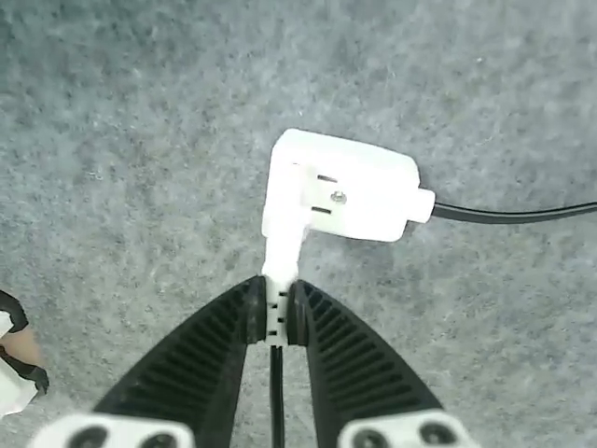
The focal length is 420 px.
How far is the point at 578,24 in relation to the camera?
4.91 inches

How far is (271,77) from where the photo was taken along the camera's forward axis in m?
0.14

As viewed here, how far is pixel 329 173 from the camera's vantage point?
13.8 centimetres

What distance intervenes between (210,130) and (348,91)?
5.3 centimetres

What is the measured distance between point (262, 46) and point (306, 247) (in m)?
0.08

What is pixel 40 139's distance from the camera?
6.61 inches

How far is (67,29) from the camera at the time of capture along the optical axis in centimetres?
14.4

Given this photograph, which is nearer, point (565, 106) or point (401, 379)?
point (401, 379)

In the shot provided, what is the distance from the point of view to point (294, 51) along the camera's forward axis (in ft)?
0.46

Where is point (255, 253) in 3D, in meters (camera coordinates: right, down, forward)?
(-0.023, 0.013, 0.181)

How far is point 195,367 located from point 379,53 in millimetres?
108

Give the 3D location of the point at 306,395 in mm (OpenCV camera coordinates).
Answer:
(-1, 91, 223)

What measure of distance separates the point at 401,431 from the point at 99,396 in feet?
0.77

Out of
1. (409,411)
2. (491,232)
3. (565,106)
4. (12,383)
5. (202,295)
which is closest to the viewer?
(409,411)

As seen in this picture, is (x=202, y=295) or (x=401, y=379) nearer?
(x=401, y=379)

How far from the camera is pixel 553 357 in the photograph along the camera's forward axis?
190mm

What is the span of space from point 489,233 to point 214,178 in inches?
4.30

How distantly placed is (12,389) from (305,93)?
21.9 centimetres

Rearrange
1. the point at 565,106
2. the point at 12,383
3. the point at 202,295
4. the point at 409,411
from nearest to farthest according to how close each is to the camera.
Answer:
the point at 409,411, the point at 565,106, the point at 202,295, the point at 12,383

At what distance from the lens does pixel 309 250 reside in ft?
0.58

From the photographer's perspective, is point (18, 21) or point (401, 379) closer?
point (401, 379)

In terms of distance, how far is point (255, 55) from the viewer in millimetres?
141

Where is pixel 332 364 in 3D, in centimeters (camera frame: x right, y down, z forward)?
(0.6, 3.2, 9.7)
